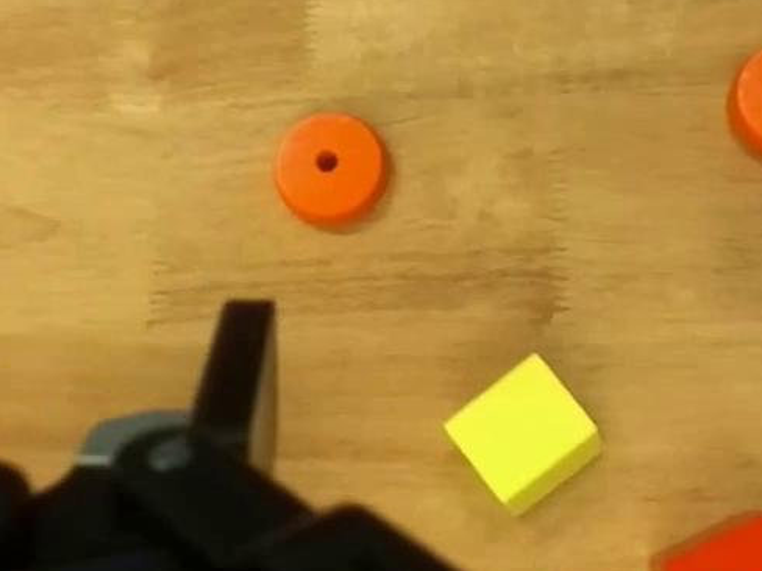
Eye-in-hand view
- which direction does the yellow cube at (523, 429) need to be dragged to reach the orange block at (731, 562), right or left? Format: JSON
- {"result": "right"}
- Is the yellow cube at (523, 429) narrow enough relative to a 5 cm gripper opening? Format: JSON
- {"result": true}
- Which way does the yellow cube at (523, 429) have to go in the picture to reach the orange block at (731, 562)? Up or down? Format: JSON
- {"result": "down"}
